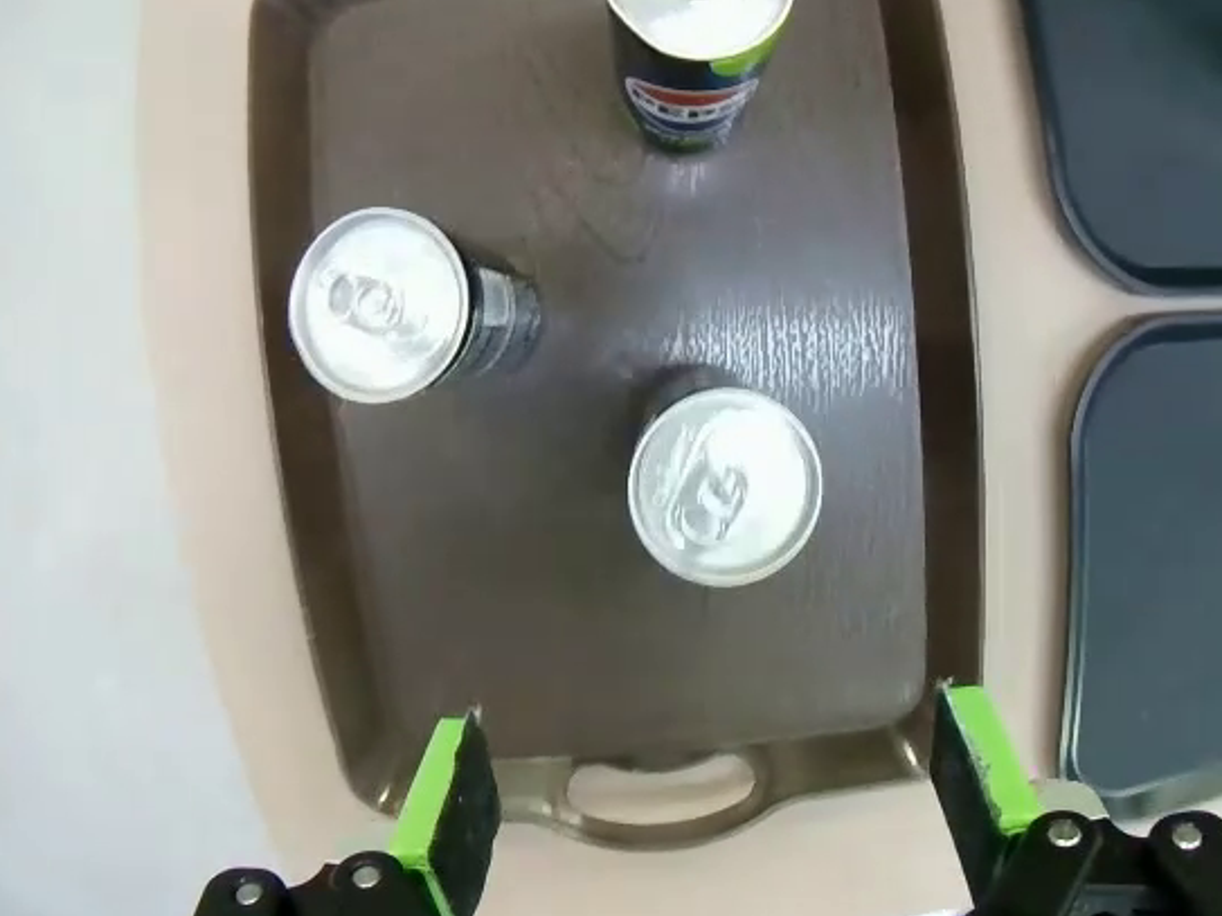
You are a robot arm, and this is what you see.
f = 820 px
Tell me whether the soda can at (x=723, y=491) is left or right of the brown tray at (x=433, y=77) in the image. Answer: right
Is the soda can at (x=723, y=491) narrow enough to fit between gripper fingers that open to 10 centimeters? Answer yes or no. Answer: yes
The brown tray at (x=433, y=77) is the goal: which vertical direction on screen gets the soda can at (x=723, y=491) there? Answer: up
